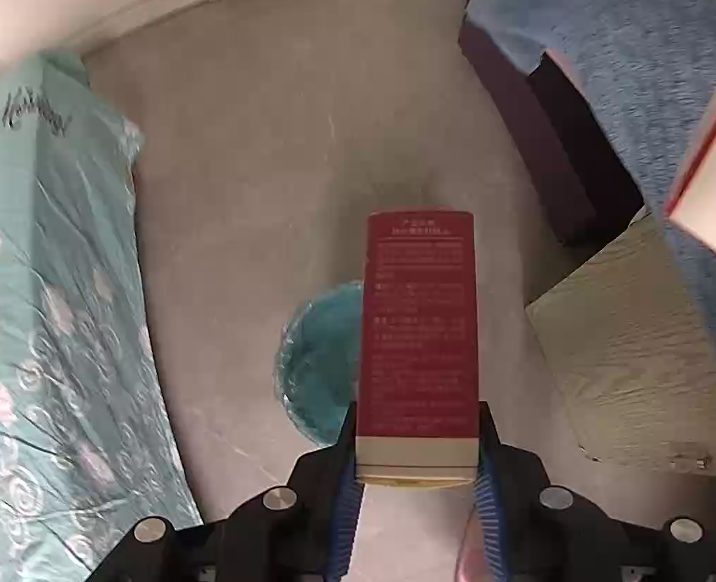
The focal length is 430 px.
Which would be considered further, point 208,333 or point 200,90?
point 200,90

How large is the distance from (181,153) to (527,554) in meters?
1.107

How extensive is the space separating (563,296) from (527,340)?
19.3 cm

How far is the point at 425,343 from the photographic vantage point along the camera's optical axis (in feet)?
0.307

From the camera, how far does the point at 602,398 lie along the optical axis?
59.7 cm

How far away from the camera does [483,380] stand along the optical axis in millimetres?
802

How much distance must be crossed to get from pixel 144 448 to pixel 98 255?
1.068ft

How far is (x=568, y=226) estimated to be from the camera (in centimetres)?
80.7

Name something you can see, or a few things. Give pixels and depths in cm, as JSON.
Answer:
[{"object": "teal-lined trash bin", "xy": [316, 363], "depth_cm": 67.0}, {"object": "tall dark red box", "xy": [420, 328], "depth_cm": 9.5}]

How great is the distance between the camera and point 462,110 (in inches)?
38.78

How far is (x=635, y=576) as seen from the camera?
5.0cm

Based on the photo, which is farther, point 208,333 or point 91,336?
point 208,333

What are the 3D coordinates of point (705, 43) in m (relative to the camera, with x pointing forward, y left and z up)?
(0.160, -0.196, 0.155)

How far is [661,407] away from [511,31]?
0.475 meters

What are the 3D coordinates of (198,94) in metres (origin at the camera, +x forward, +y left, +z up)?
(1.038, 0.449, 0.533)

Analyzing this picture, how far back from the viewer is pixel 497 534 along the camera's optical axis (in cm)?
6.5

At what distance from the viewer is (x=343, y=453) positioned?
0.300 feet

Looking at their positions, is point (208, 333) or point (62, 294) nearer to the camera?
point (62, 294)
